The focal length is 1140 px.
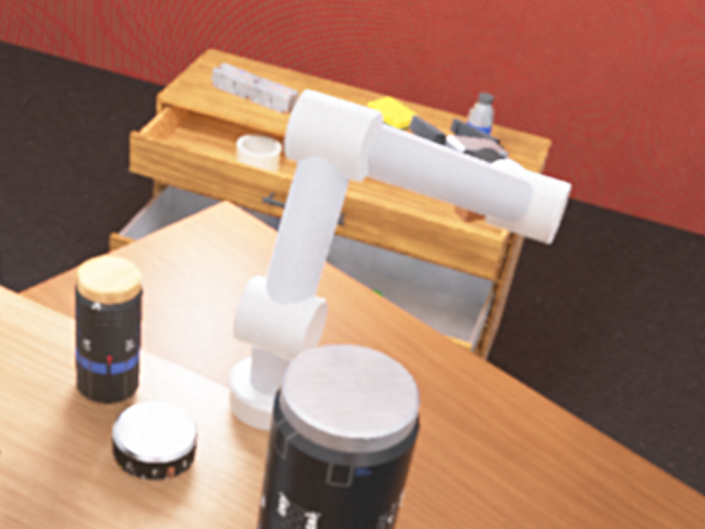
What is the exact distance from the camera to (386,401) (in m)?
0.614

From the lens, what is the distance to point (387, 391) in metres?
0.620

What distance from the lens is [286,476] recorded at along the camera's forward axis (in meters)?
0.619

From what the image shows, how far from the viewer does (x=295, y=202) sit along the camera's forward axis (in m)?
1.121

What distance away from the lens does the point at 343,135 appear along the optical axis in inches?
42.98

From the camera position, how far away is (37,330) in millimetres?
1269
